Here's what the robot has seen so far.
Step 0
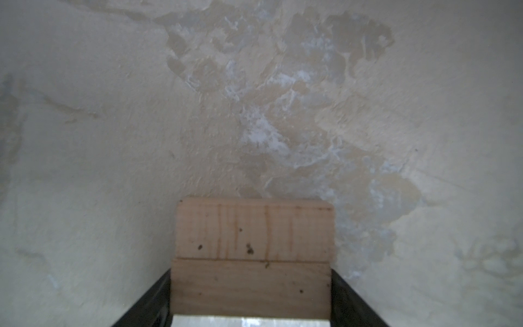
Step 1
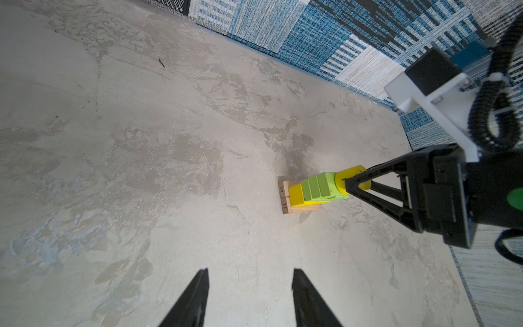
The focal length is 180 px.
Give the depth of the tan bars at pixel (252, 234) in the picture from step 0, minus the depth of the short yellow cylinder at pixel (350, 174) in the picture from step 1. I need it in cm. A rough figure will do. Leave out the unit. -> -15
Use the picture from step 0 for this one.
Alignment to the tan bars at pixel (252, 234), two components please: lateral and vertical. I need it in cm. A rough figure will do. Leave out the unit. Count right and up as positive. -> (+0, +2)
